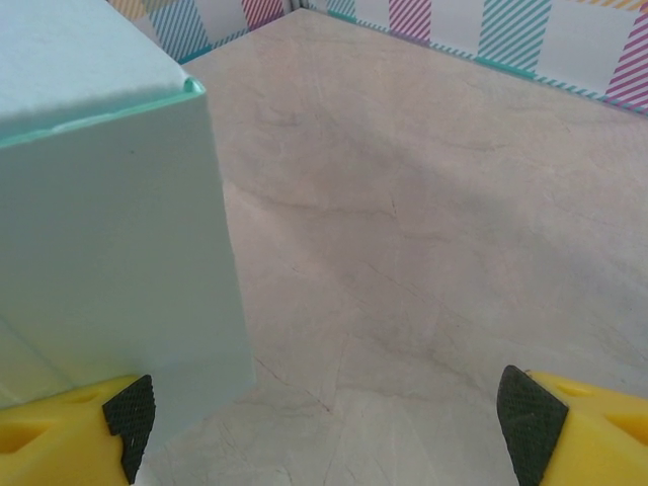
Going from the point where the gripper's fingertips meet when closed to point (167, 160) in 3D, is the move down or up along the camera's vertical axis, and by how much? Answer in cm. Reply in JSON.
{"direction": "up", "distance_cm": 4.9}

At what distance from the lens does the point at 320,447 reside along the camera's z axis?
25.8cm

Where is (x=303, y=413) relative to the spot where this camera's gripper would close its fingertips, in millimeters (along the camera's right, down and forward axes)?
(-13, 82, 181)

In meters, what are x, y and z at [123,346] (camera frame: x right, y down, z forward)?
(-0.041, 0.022, 0.083)

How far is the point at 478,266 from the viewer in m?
0.33

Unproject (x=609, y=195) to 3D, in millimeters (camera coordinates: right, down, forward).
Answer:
(255, -43, 347)

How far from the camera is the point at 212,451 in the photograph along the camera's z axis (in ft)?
0.88

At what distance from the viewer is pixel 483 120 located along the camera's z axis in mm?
444

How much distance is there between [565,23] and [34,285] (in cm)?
55.7

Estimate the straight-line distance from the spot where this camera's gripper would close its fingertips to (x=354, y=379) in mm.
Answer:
201

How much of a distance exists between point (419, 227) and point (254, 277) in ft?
0.51

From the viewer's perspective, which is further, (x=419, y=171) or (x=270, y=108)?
(x=270, y=108)

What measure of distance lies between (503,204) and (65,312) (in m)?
0.36

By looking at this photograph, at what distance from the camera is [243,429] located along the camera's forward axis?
274 mm

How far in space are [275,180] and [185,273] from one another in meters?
0.37

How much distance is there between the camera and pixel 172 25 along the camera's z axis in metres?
0.70

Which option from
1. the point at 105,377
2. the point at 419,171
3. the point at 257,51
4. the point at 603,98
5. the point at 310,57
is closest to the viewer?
the point at 105,377

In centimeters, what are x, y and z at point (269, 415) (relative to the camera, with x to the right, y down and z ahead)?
(-3.5, 12.0, 27.7)

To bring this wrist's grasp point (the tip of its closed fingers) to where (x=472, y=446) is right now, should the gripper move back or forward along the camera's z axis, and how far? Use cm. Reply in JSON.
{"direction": "forward", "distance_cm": 15.1}

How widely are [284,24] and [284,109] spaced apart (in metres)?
0.30

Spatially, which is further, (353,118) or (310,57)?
(310,57)

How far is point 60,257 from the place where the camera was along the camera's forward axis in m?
0.07

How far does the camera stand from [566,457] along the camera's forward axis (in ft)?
0.23

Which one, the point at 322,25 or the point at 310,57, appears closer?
the point at 310,57

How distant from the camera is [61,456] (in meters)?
0.06

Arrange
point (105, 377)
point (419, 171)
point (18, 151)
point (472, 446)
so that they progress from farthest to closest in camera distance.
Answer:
point (419, 171)
point (472, 446)
point (105, 377)
point (18, 151)

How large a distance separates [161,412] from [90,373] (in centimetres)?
3.1
